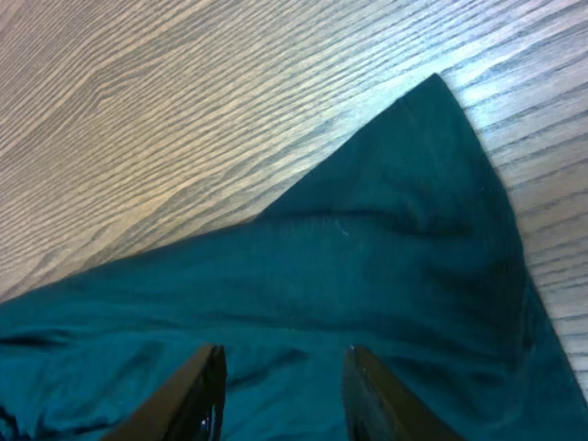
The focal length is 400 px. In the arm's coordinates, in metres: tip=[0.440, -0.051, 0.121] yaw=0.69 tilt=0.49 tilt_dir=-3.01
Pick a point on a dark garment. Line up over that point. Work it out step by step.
Dark garment: pixel (376, 262)
Where the gripper would land: (379, 250)
Offset right in the picture ≈ -0.001 m
Offset up in the picture ≈ -0.007 m
Picture right, in the arm's axes = (cos(yaw), sin(yaw)) = (cos(0.69), sin(0.69)) = (0.771, 0.637)
Picture up, in the arm's axes = (-sin(yaw), cos(yaw)) = (-0.637, 0.771)
Move = offset right × picture right + offset up × picture up = -0.001 × (0.771, 0.637) + (-0.007) × (-0.637, 0.771) = (0.004, -0.006) m
Target = tip + move = (0.440, -0.051) + (0.004, -0.006) = (0.444, -0.057) m
Distance to move = √(0.004² + (-0.006)²) = 0.007 m
Lined up before the move (within 0.02 m)? 0.007 < 0.02, so yes
